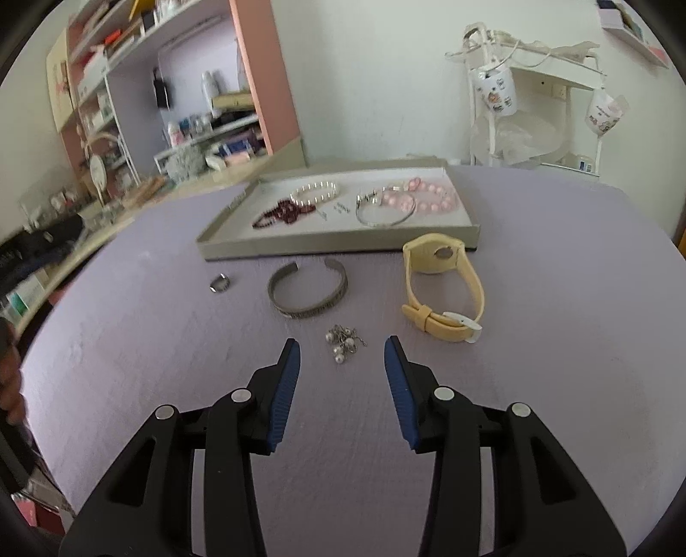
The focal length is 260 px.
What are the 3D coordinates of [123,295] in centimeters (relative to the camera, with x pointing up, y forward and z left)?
(-2.3, 27.4, 30.4)

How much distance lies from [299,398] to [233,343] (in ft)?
0.24

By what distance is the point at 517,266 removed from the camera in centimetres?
19.9

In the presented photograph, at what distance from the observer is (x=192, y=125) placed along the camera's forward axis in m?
0.78

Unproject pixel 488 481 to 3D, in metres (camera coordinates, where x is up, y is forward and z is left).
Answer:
(-0.107, 0.092, -0.077)

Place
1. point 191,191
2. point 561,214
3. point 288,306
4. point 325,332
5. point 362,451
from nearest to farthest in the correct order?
point 362,451, point 325,332, point 288,306, point 561,214, point 191,191

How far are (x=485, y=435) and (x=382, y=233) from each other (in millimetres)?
184

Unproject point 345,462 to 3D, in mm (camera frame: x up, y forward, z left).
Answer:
(-100, 118, -2)

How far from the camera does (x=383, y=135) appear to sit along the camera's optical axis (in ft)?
2.63

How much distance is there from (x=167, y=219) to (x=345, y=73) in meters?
0.69

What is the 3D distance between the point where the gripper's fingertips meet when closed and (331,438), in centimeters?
5.5

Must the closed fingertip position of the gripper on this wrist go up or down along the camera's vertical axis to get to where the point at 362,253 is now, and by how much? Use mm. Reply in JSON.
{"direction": "up", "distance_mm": 60}

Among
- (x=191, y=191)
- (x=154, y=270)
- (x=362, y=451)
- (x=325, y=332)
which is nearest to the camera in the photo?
(x=362, y=451)

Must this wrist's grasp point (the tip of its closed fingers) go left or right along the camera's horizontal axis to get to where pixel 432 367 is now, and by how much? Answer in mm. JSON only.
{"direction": "right", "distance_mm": 55}

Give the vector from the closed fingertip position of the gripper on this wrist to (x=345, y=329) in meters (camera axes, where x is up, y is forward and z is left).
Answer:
(0.001, 0.052, -0.001)

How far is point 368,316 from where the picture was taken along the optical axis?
0.626ft

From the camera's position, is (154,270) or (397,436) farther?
(154,270)

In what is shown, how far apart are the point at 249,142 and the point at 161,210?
1.006 ft

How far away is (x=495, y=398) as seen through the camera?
0.13 meters

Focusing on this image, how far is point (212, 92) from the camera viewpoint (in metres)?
0.68

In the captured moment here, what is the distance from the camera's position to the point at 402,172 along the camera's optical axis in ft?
1.17

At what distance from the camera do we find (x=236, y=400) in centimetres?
7.2

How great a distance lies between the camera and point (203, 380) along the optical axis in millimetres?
169

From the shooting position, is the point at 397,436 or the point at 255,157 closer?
the point at 397,436

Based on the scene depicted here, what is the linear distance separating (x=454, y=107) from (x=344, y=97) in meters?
0.36
